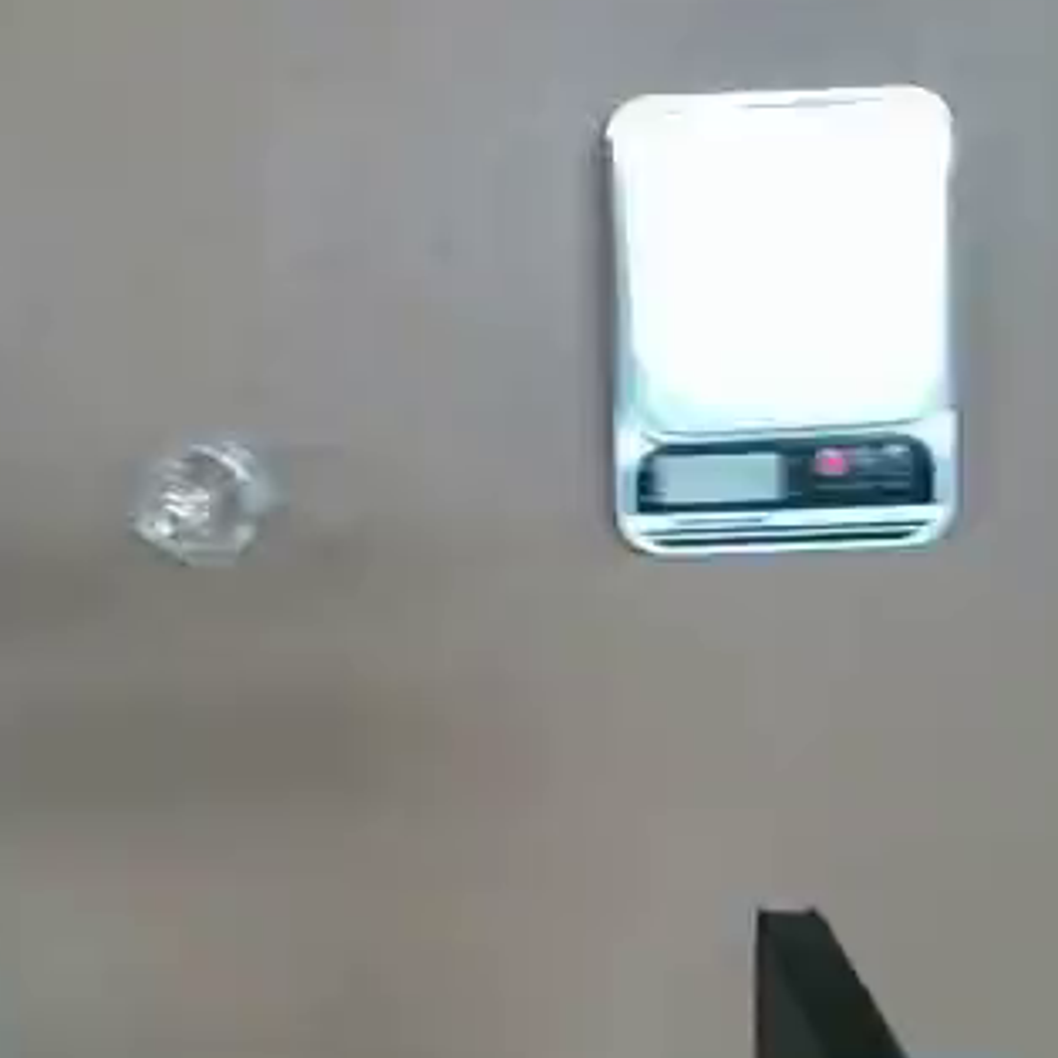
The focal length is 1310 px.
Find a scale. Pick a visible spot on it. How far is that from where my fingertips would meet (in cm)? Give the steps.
Where the fingertips would meet: at (384, 921), depth ≈ 15.6 cm
Scale: at (783, 321), depth ≈ 56.9 cm
Ahead = object depth - fingertip depth = 56.9 - 15.6 = 41.3 cm
Right of the fingertips ≈ 15.1 cm
Down from the fingertips ≈ -11.7 cm
Distance = √(ahead² + right² + down²) = √(41.3² + 15.1² + (-11.7)²) = 45.5 cm
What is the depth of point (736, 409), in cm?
57.7
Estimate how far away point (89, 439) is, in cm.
61.1
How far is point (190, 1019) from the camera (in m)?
0.64
